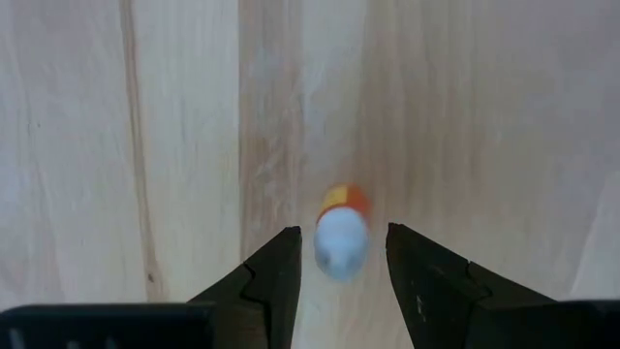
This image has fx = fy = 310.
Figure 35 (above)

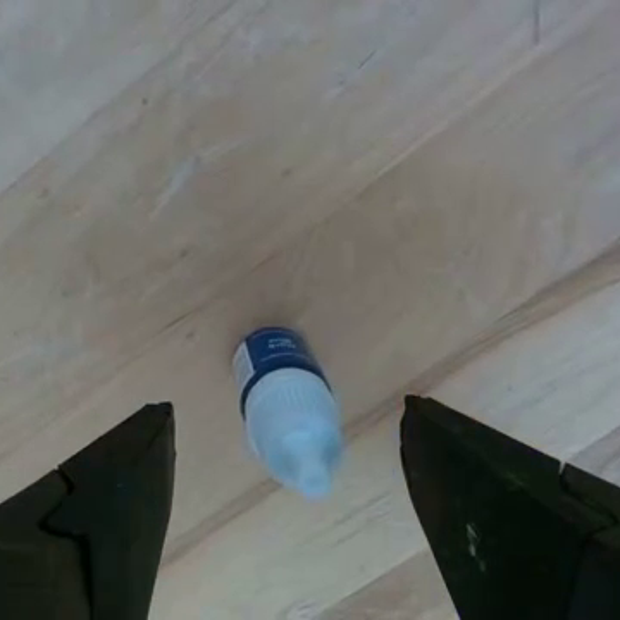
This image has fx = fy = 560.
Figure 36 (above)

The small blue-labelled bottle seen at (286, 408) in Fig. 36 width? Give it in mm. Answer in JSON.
{"estimate_mm": 19}
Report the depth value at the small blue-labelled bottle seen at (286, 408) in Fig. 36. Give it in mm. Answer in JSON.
{"estimate_mm": 101}
